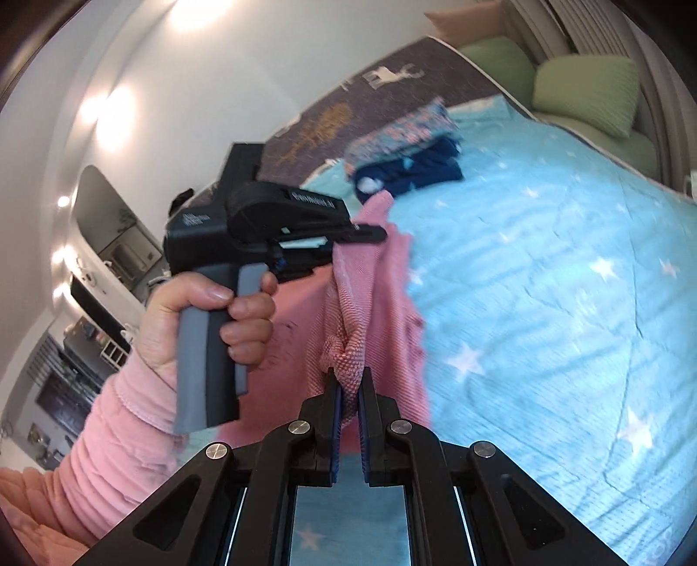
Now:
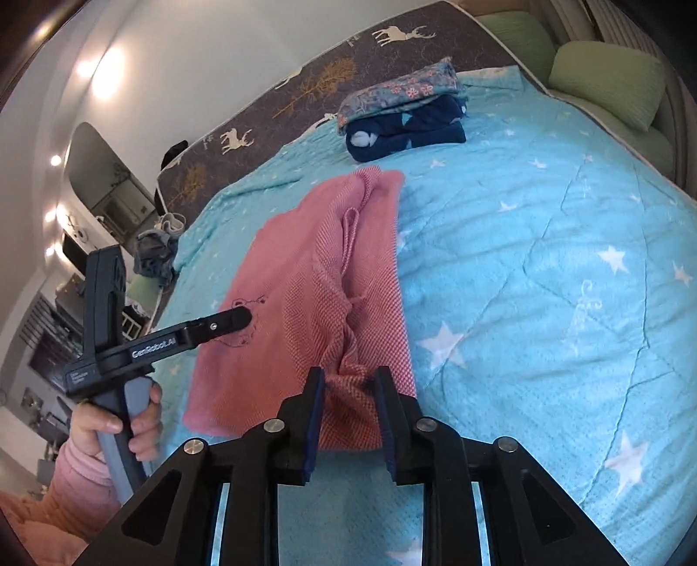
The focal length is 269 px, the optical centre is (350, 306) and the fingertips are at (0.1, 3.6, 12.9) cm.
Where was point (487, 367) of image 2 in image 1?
[505, 373]
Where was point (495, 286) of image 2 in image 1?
[504, 307]
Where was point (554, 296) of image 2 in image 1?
[554, 308]
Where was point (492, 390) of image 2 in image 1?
[512, 391]
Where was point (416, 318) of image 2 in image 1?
[439, 341]
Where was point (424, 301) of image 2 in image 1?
[445, 327]
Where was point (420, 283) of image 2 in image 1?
[440, 312]
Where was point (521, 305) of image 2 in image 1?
[527, 320]
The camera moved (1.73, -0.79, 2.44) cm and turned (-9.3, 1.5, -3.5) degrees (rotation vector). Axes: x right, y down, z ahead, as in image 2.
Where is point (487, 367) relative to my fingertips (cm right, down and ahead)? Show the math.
In image 1: (505, 373)
Lens distortion: too large to triangulate
Estimated depth ≈ 11.9 cm
Right of the camera ≈ 6.8 cm
Down from the camera ≈ 3.1 cm
From the fingertips = (right, down, depth) - fingertips = (6.8, 3.1, 11.9) - (0.1, 3.6, 12.9) = (6.7, -0.5, -1.0) cm
Between the fingers? no
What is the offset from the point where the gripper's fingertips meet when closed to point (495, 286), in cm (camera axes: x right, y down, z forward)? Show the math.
In image 1: (504, 307)
Lens distortion: too large to triangulate
Estimated depth ≈ 14.7 cm
Right of the camera ≈ 8.9 cm
Down from the camera ≈ -1.2 cm
From the fingertips = (right, down, depth) - fingertips = (8.9, -1.2, 14.7) - (0.1, 3.6, 12.9) = (8.8, -4.8, 1.8) cm
Between the fingers? no
